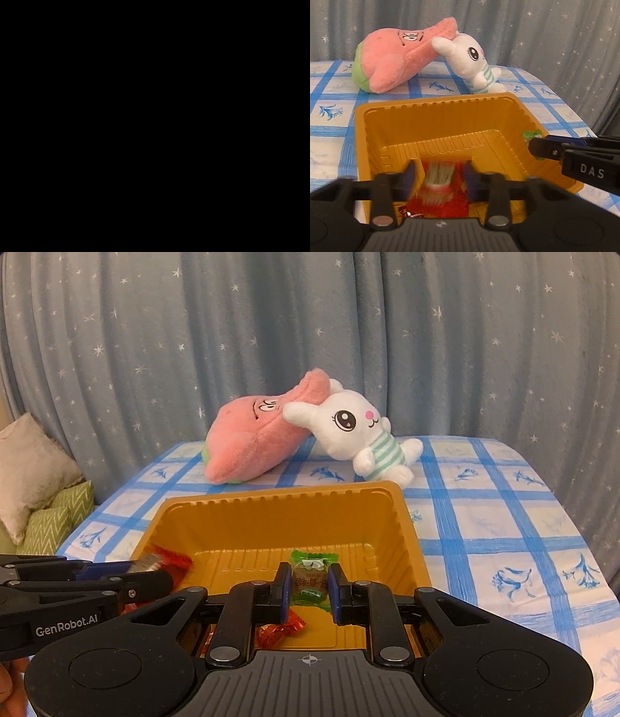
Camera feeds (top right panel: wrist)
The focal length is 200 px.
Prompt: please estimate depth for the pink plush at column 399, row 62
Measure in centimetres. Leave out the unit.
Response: 33.8

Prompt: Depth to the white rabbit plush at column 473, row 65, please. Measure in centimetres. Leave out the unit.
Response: 37.9

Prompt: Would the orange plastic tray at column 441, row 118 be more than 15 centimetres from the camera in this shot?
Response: yep

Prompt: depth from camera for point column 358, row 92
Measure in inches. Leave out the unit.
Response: 15.1

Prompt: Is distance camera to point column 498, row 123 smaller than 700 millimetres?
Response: yep

